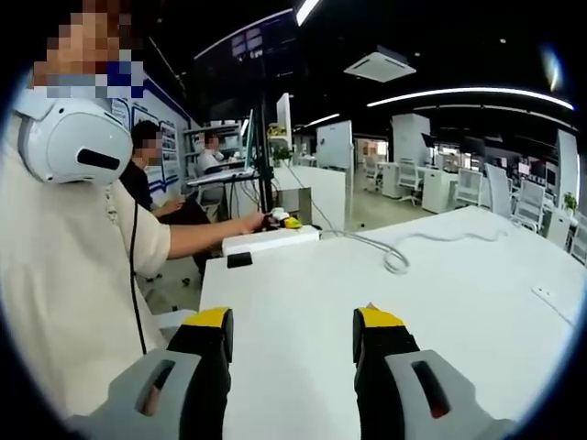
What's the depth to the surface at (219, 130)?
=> 12.6 ft
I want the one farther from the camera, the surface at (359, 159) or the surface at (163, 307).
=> the surface at (359, 159)
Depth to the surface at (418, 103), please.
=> 11.2 ft
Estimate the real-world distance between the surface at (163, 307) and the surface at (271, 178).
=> 4.1 ft
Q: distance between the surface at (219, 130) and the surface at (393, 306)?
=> 15.2 ft
